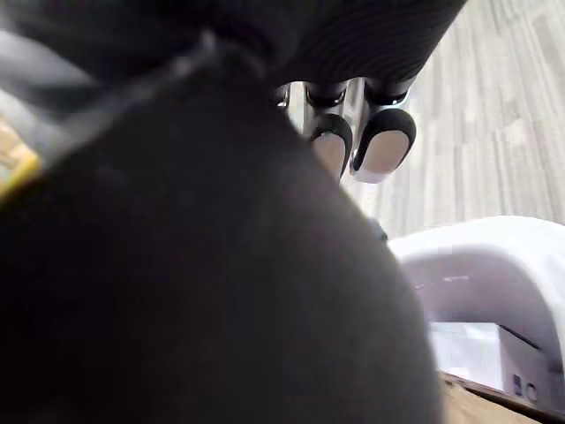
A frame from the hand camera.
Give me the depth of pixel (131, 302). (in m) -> 0.044 m
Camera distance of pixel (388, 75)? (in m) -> 0.069 m
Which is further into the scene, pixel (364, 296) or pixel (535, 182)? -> Pixel (535, 182)
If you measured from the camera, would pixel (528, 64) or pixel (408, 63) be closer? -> Pixel (408, 63)
